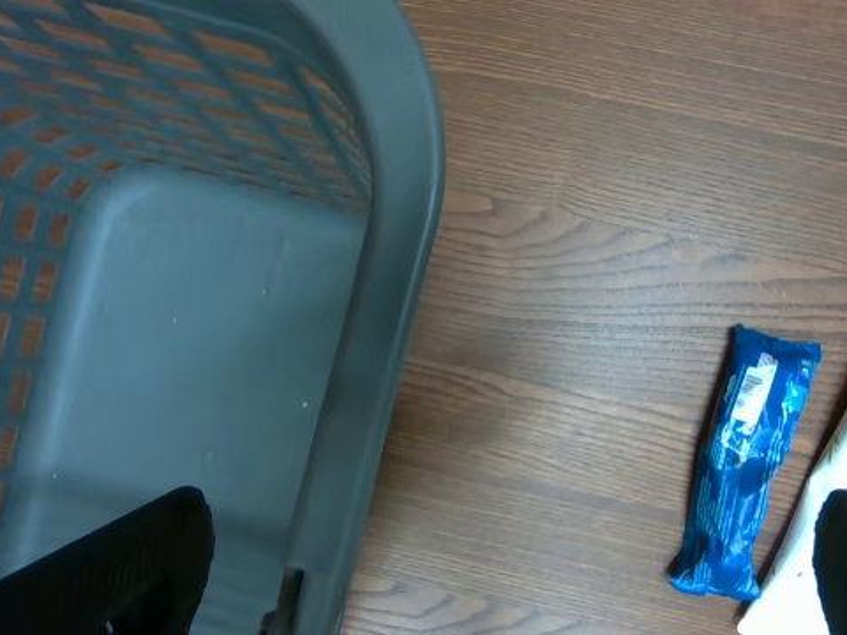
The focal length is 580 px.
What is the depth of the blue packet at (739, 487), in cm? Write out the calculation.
Actual size ≈ 17.9 cm
Edges: (712, 593), (777, 339)
Size in the image = √((777 - 712)² + (593 - 339)²) = 262 px
Depth = focal length × actual size / size in the image = 580 × 17.9 / 262 = 39.6 cm
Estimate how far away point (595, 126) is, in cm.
41.5
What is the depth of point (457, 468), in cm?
41.3
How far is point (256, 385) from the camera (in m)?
0.410
